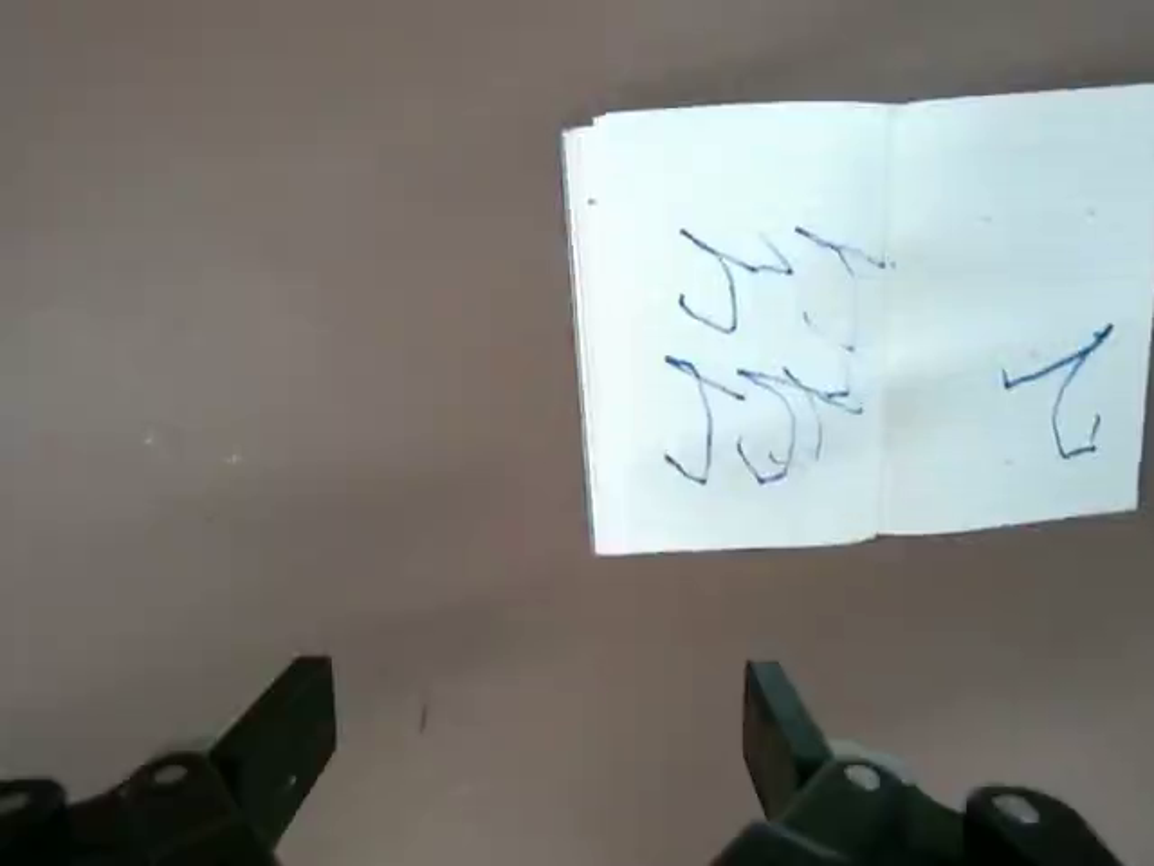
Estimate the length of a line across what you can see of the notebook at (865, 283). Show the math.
Physical size: about 20.8 cm
Endpoints: (857, 103), (878, 533)
Size in the image = sqrt((878 - 857)^2 + (533 - 103)^2) = 431 px
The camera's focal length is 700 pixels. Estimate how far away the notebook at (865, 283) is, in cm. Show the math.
Depth = focal length * physical size / size in the image = 700 * 20.8 / 431 = 33.8 cm
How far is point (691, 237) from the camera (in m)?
0.33
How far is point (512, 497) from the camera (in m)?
0.36
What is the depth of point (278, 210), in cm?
33.4
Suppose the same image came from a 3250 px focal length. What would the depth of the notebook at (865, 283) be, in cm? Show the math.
Depth = focal length * physical size / size in the image = 3250 * 20.8 / 431 = 156.8 cm
